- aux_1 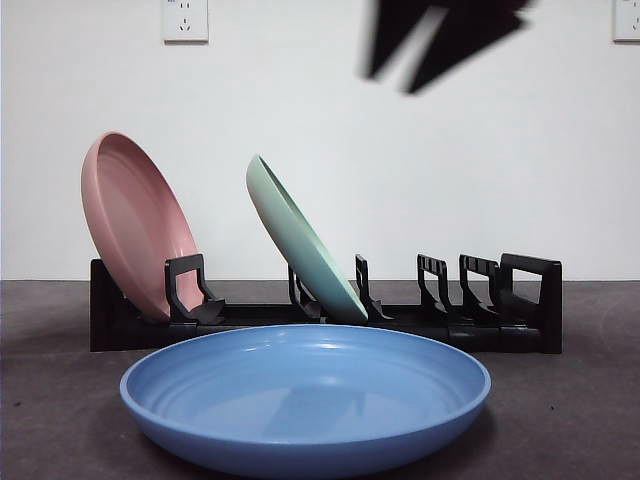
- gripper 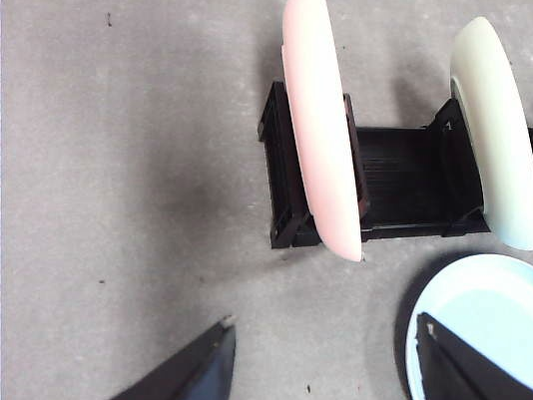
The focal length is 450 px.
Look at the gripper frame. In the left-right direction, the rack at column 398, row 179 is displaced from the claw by 71 mm to the right.
